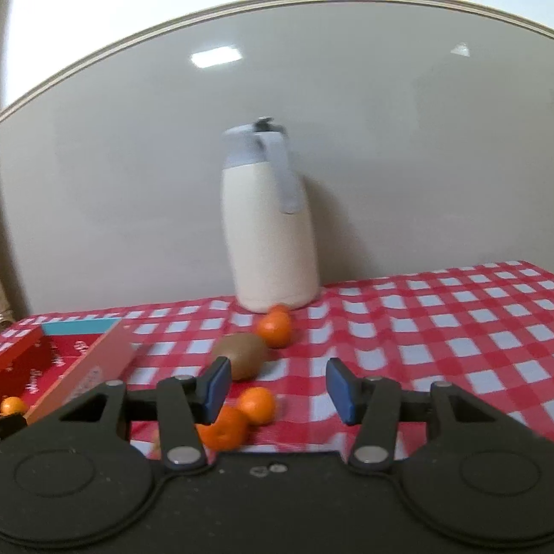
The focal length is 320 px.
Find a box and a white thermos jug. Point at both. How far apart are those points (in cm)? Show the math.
Box: at (53, 362), depth ≈ 38.2 cm
White thermos jug: at (266, 214), depth ≈ 40.7 cm
Difference across the image ≈ 38.3 cm
Depth difference = 40.7 - 38.2 = 2.5 cm
Total distance = √(difference across the image² + depth difference²) = √(38.3² + 2.5²) = 38.4 cm
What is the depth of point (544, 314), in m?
0.305
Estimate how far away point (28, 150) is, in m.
0.528
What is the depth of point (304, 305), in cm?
45.9
